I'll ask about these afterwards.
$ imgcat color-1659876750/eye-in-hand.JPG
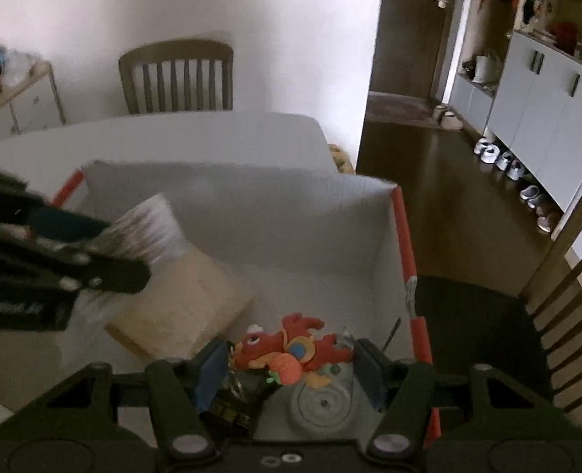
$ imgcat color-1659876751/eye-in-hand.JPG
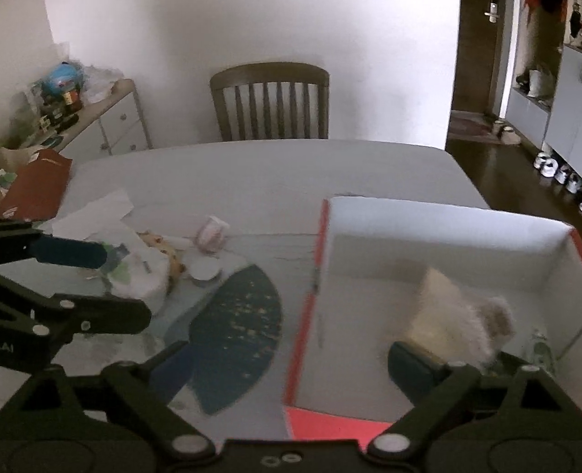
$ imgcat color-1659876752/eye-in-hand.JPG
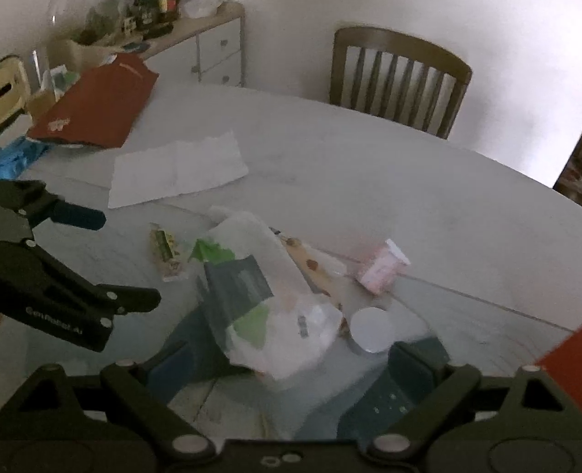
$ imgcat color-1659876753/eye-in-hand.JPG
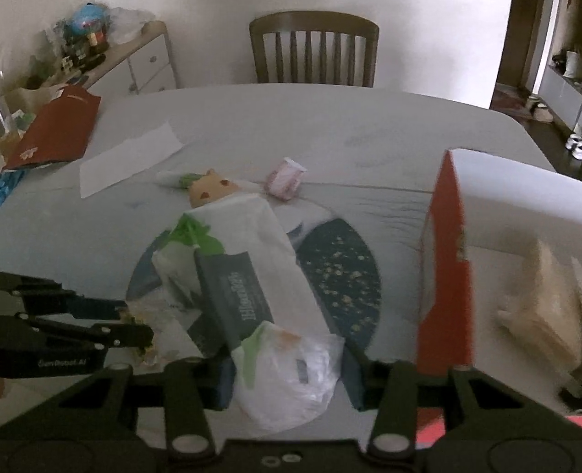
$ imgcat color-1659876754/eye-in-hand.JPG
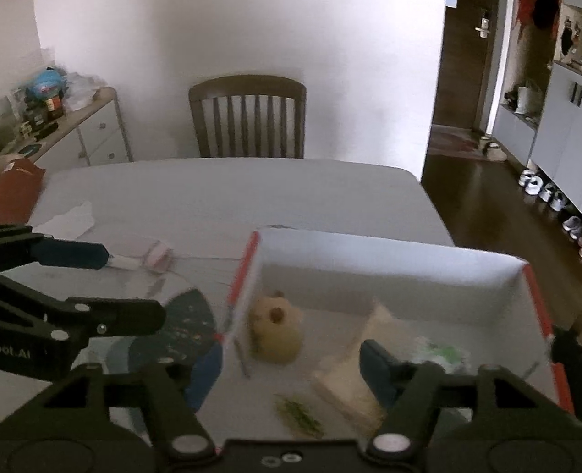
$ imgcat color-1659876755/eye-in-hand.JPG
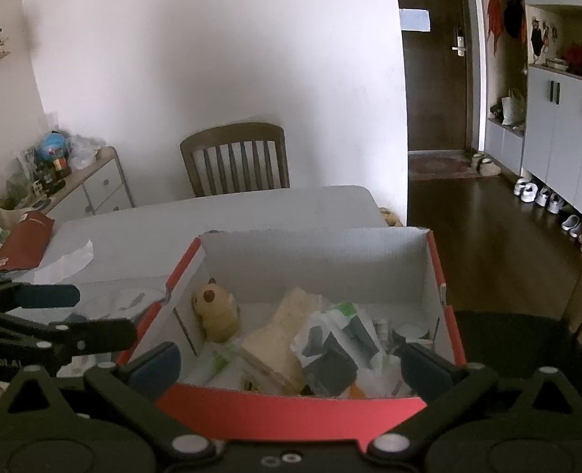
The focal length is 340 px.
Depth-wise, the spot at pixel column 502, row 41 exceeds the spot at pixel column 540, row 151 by twenty-eight centimetres.
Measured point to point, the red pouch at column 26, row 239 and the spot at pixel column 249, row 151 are ninety-three centimetres apart.
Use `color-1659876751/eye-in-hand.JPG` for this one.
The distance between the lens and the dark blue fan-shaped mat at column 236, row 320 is thirty-six centimetres.
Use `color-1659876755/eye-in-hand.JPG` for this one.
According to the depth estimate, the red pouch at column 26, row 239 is sixty-nine centimetres from the camera.
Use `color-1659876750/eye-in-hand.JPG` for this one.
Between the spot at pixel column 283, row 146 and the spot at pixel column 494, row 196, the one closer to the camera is the spot at pixel column 283, row 146.
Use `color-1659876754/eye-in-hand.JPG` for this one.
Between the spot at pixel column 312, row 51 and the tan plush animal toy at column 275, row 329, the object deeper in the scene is the spot at pixel column 312, row 51.
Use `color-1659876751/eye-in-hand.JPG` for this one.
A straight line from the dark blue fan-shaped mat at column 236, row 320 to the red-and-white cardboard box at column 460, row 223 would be twenty-five centimetres long.
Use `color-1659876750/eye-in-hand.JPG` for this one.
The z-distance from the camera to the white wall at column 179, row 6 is ninety-six centimetres.
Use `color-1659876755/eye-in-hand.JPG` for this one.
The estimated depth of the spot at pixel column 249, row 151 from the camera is one hundred thirty-eight centimetres.
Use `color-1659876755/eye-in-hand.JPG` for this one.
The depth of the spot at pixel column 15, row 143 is one hundred six centimetres.
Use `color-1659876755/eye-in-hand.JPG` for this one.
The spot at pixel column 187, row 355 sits thirty-six centimetres from the camera.
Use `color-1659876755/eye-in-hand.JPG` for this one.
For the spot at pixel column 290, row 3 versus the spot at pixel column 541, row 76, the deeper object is the spot at pixel column 541, row 76.
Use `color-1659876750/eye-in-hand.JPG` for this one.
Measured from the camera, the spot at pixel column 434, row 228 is one hundred fifty-six centimetres away.
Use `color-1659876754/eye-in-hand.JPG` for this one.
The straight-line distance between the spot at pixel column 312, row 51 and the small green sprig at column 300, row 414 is one hundred eighteen centimetres.
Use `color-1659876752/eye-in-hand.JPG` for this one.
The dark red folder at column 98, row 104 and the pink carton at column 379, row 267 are forty-seven centimetres apart.
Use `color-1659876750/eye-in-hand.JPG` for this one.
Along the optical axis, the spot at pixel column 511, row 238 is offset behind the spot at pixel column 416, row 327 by one hundred thirty-eight centimetres.
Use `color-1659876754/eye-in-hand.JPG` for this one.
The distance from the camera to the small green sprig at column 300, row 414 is twenty-eight centimetres.
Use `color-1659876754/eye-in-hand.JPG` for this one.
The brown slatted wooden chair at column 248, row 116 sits one hundred twenty-six centimetres from the camera.
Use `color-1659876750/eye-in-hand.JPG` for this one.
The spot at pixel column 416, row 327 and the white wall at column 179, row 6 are one hundred twenty-seven centimetres apart.
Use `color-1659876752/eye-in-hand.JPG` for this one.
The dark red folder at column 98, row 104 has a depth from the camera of forty-four centimetres.
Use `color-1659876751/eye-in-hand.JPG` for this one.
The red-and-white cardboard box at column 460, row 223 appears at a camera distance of thirty-one centimetres.
